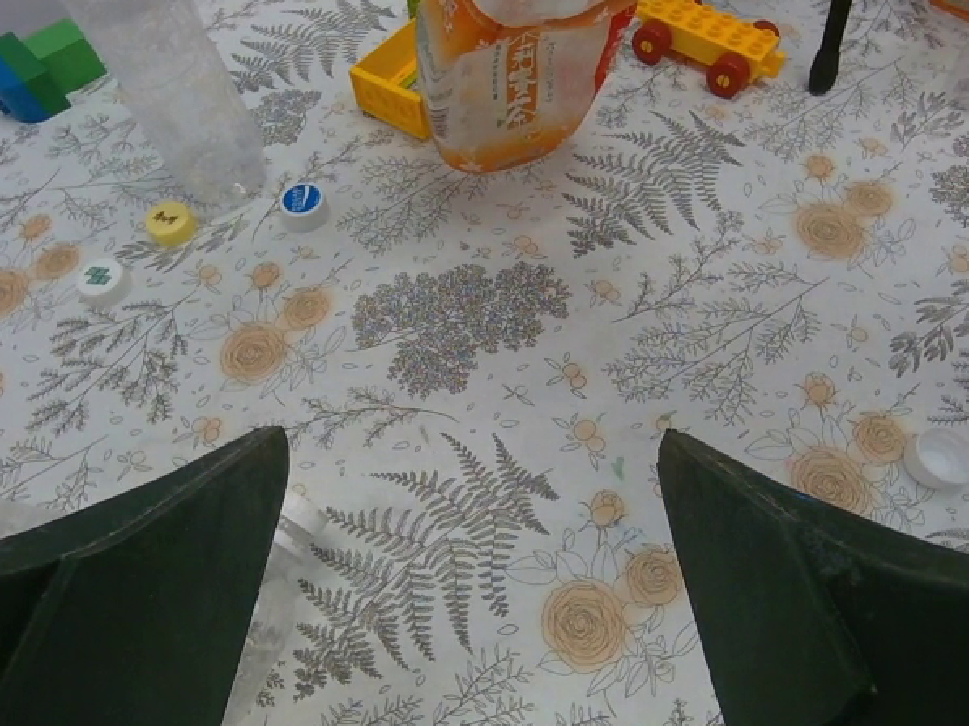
If the yellow cap at 170,221 and the small orange bottle at 516,47 exchange spots in this image, where does the small orange bottle at 516,47 sit relative to the yellow cap at 170,221, left or right? left
I want to add a text label beside the white cap at 106,281 on its side facing the gripper. Should it go to the left or right of the white cap at 106,281? right
To slide the yellow cap at 170,221 away from the centre of the photo, which side of it should I push, right or left? right
After mirroring the image top-to-bottom, on which side of the gripper, right or left, would the white cap at 106,281 sit? left
A curtain is raised over the photo from its bottom edge. Which of the white cap at 106,281 or the small orange bottle at 516,47 gets covered first? the white cap
